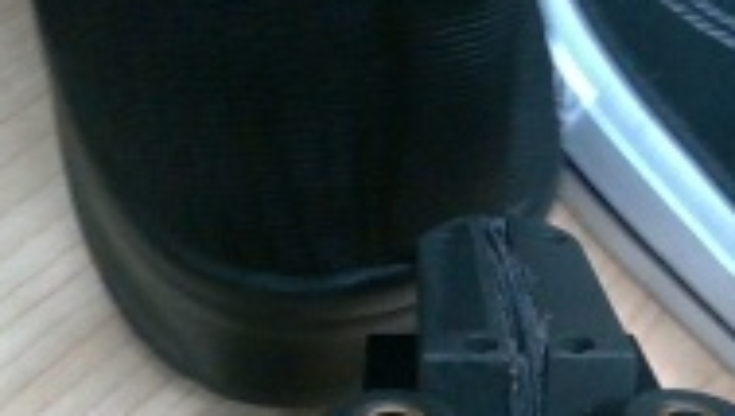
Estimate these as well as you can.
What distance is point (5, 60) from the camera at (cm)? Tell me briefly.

Estimated at 17.8 cm.

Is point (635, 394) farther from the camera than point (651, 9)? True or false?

false

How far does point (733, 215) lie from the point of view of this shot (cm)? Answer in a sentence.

It's 13.8 cm away.

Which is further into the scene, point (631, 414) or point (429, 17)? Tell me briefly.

Point (429, 17).

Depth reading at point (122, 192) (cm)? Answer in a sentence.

Its depth is about 12.9 cm.

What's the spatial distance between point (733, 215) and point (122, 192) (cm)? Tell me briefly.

Around 9.8 cm.

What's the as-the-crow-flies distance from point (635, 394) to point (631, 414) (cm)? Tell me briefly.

roughly 0.9 cm

